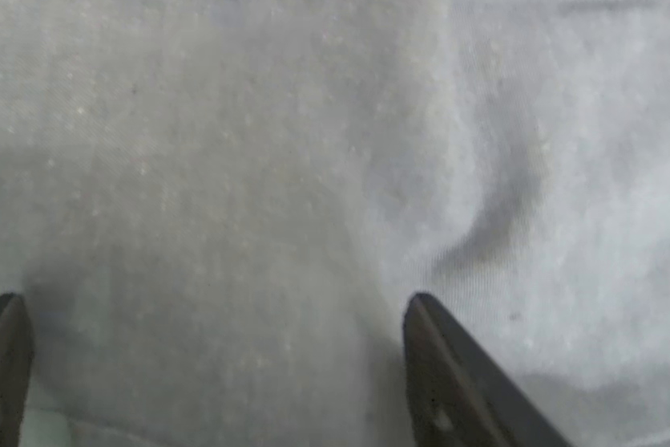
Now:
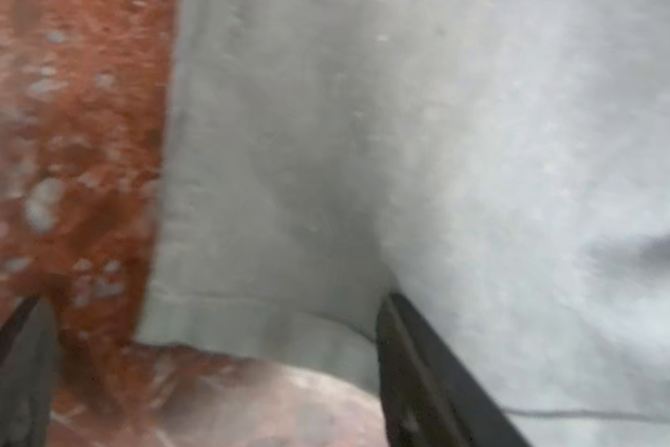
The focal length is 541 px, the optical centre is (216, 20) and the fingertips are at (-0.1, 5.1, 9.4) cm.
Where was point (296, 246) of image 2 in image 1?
[74, 358]
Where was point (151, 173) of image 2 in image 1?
out of view
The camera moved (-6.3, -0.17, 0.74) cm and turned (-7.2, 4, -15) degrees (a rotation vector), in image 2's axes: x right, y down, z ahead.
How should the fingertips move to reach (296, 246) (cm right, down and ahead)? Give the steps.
In image 1: (74, 358)
Lens distortion: small
Without the rotation = (74, 358) rotated by (7.2, -4, 15) degrees = (-28, 228)
Disparity in x = -28 − 296 = -324 px
Pixels from centre = -28 − 216 = -244 px
Depth = (focal length × move right − pixels from centre × move ahead) / disparity = (541 × (-6.3) − (-244) × 0.74) / (-324) = (-3408.3 − (-180.56)) / (-324) = -3227.74 / (-324) = 10.0 cm
Right of the camera ≈ 1.5 cm
Down from the camera ≈ 3.9 cm
Offset = (right, down, depth) − fingertips = (1.5, 3.9, 10.0) − (-0.1, 5.1, 9.4) = (1.6, -1.2, 0.6) cm
Is that point where the fingertips would close? maybe
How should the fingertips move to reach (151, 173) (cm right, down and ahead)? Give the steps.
In image 1: out of view, so can't triangulate
Estimated depth ≈ 9.9 cm
Right of the camera ≈ -1.2 cm
Down from the camera ≈ 2.6 cm
Offset = (right, down, depth) − fingertips = (-1.2, 2.6, 9.9) − (-0.1, 5.1, 9.4) = (-1.1, -2.5, 0.5) cm
Is that point where the fingertips would close? no
